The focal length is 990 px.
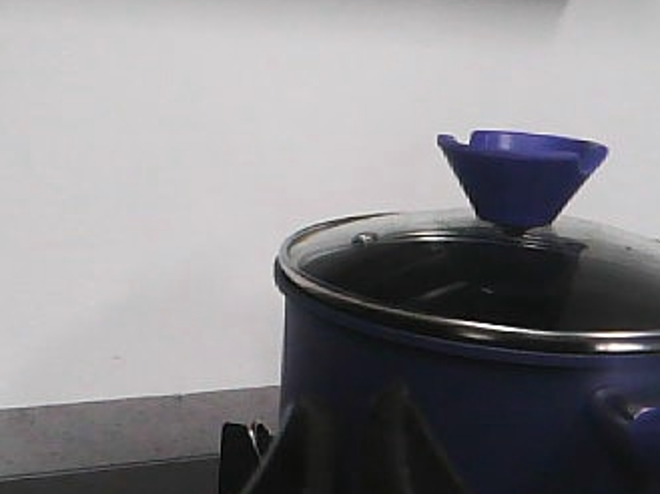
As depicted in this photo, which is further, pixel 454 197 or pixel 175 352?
pixel 454 197

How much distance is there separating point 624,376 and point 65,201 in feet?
1.201

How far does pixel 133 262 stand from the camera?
0.581 meters

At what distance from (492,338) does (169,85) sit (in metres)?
0.338

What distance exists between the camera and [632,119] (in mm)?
679

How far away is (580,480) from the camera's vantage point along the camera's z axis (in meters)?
0.288

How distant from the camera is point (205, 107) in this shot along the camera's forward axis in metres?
0.574

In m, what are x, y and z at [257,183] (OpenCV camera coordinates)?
(-0.044, -0.038, 0.596)

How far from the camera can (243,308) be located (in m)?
0.613

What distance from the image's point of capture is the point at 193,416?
57.7 cm

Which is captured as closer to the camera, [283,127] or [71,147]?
[71,147]

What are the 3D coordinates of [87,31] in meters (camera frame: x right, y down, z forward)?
(-0.133, -0.118, 0.540)

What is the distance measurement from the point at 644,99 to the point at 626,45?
4.1 centimetres

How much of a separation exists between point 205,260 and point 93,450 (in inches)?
5.03

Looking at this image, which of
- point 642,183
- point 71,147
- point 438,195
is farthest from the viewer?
point 642,183

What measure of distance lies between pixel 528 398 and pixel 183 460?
28.0 cm

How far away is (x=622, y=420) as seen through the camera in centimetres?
27.3

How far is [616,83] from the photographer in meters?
0.669

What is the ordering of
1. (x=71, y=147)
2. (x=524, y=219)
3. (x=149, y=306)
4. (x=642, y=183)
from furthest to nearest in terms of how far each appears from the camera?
(x=642, y=183), (x=149, y=306), (x=71, y=147), (x=524, y=219)

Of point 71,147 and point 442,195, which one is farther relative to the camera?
point 442,195

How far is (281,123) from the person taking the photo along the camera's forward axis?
592mm

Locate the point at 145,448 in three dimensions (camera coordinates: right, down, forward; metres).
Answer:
(-0.098, 0.107, 0.536)

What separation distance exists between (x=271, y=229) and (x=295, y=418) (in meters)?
0.501
